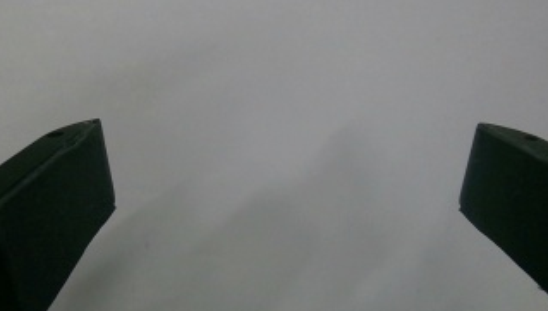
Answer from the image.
Input: Is the point at (256, 40) nearer the camera than the point at (160, 287), or is it the reverse? Reply in plain English.
Output: It's the point at (160, 287).
Input: Can you measure the point at (133, 107) to the point at (256, 40)? A rough figure will do. Reply in plain English.
Output: approx 6 cm
Input: Checking: how far is the point at (267, 220) from my camera right now? A rough figure will do. Reply in plain English.
Output: The point at (267, 220) sits about 12 cm away.
Input: Which one is less deep in the scene, the point at (545, 275) or the point at (237, 310)? Reply in plain English.
Output: Pretty sure it's the point at (545, 275).
Input: What's the distance from my viewpoint to the point at (179, 251)? A rough figure will do. Reply in plain English.
Output: Maybe 11 cm.
Input: Quick one: depth of the point at (133, 107)? A rough figure will do. Reply in plain English.
Output: Around 13 cm.
